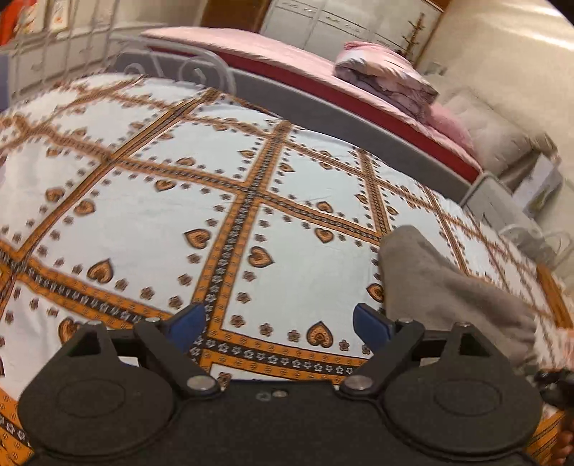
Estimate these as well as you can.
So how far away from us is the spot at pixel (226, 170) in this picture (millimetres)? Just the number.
339
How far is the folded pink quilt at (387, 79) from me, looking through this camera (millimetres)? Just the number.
1031
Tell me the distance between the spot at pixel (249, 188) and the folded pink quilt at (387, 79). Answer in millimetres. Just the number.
1148
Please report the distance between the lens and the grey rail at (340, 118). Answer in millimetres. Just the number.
974
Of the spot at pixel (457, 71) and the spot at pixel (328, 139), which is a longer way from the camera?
spot at pixel (457, 71)
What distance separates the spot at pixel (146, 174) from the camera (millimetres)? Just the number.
287
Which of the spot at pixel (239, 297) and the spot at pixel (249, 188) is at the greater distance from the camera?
spot at pixel (249, 188)
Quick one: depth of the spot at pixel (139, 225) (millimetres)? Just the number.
233
